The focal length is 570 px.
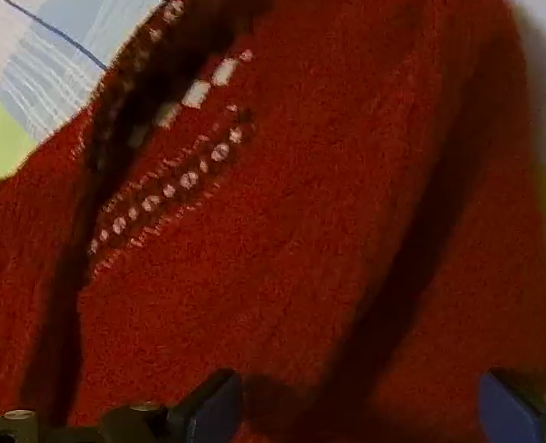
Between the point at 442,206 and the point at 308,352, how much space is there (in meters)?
0.06

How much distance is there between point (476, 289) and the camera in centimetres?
16.0

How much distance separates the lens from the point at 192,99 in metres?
0.24

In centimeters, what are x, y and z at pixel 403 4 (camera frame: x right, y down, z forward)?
(4.2, -7.3, 17.9)

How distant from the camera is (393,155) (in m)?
0.16

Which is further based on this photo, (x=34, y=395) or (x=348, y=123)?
(x=34, y=395)

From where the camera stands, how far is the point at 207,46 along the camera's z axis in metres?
0.24

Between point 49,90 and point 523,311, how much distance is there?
1.074 feet

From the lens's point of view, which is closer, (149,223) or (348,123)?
(348,123)

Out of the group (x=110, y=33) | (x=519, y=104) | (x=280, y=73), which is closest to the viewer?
(x=519, y=104)

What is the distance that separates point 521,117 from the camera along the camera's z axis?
0.17 meters

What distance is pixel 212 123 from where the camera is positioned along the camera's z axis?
0.23 m

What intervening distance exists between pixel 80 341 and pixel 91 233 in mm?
47

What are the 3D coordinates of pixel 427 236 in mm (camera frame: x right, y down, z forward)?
(46, 4, 168)

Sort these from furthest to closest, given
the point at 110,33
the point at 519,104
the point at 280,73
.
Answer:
1. the point at 110,33
2. the point at 280,73
3. the point at 519,104

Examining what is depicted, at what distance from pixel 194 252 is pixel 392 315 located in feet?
0.26

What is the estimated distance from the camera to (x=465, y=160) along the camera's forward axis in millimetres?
168

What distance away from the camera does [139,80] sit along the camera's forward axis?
0.799ft

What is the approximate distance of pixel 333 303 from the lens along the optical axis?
0.16 meters

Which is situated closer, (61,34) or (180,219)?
(180,219)

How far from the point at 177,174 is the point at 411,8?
11.1 cm

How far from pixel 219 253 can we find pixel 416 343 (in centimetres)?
7.7

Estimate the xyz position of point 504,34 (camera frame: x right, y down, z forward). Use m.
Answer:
(0.076, -0.064, 0.176)
